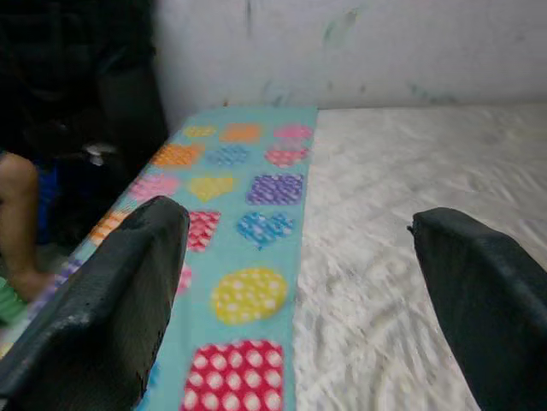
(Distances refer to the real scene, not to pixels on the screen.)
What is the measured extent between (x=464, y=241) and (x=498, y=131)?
1147 mm

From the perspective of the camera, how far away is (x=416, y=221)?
0.100m

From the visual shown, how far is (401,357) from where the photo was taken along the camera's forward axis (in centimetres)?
47.2

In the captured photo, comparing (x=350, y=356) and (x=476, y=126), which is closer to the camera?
(x=350, y=356)

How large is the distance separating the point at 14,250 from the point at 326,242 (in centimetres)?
90.1

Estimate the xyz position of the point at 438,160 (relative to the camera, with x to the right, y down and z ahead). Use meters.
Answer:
(0.427, -0.109, 0.906)

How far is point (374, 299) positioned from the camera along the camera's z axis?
21.93 inches

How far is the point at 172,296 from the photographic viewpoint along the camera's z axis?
88 millimetres

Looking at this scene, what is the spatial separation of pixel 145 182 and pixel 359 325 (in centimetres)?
65.7

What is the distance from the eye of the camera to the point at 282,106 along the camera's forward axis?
130.6cm

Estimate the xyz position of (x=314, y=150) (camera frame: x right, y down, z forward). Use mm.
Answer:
(114, -151, 1012)

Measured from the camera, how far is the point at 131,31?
1.003m

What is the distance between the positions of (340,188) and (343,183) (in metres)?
0.023

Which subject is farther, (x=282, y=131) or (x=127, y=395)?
(x=282, y=131)

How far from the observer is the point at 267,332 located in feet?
1.703

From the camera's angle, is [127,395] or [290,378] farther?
[290,378]

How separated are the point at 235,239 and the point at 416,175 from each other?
47.5 centimetres

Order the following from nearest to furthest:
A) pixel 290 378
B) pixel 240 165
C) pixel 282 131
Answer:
1. pixel 290 378
2. pixel 240 165
3. pixel 282 131

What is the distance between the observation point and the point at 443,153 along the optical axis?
0.935 m

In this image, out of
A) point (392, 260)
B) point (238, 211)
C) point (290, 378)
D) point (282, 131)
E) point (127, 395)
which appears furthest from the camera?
point (282, 131)

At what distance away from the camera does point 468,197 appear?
2.507 feet

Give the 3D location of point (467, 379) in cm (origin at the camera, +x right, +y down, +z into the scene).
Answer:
(4.4, 4.0, 7.9)

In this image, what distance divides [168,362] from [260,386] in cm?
13.8
